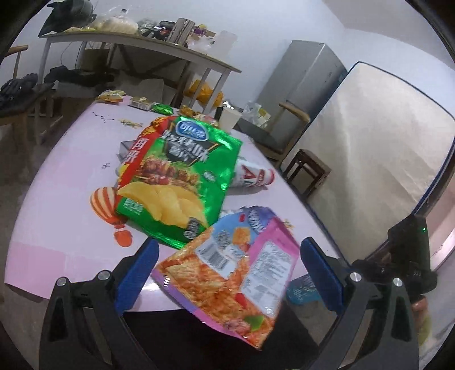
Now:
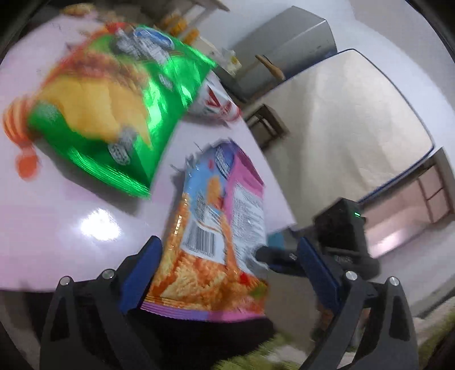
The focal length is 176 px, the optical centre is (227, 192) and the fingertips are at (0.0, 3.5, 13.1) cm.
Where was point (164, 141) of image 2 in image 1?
[215, 220]
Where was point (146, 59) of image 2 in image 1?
[193, 161]
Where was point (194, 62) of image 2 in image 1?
[226, 148]
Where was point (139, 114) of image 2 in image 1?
[197, 208]
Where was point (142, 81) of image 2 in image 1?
[195, 183]
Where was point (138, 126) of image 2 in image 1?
[199, 217]
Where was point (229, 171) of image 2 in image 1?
[261, 229]
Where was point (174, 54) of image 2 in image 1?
[210, 147]
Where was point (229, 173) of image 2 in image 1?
[262, 231]
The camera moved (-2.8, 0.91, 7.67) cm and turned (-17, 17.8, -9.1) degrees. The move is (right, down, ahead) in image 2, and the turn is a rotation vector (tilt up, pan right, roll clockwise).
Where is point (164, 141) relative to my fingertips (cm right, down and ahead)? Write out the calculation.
Same point in image 1: (215, 220)
Lens distortion: too large to triangulate
Depth by eye ≈ 14.6 cm
Right of the camera ≈ -5.6 cm
Down from the camera ≈ -4.5 cm
From the fingertips = (right, down, depth) − fingertips = (-5.6, -4.5, 14.6) − (0.0, 3.5, 13.1) = (-5.6, -8.0, 1.5) cm
Would closing now pinch that exact spot? no
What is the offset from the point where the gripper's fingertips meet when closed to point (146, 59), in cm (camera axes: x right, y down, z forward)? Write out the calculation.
Same point in image 1: (193, 161)
Lens distortion: too large to triangulate
Depth by eye ≈ 11.9 cm
Right of the camera ≈ -7.8 cm
Down from the camera ≈ -12.7 cm
From the fingertips = (right, down, depth) − fingertips = (-7.8, -12.7, 11.9) − (0.0, 3.5, 13.1) = (-7.8, -16.2, -1.2) cm
Would closing now pinch that exact spot? no
